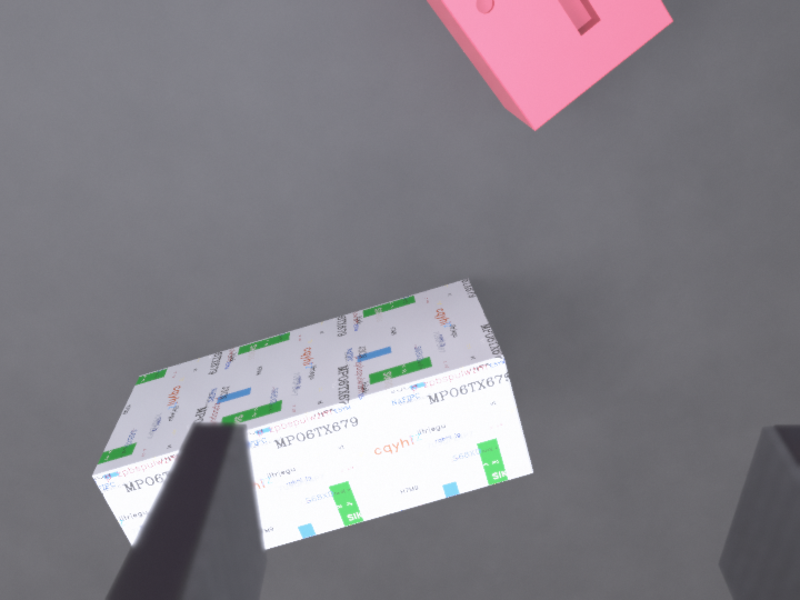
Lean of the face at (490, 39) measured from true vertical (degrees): 90
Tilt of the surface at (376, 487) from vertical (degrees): 90
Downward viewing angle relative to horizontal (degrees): 66
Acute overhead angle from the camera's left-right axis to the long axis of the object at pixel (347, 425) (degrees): 16
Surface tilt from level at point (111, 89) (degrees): 0
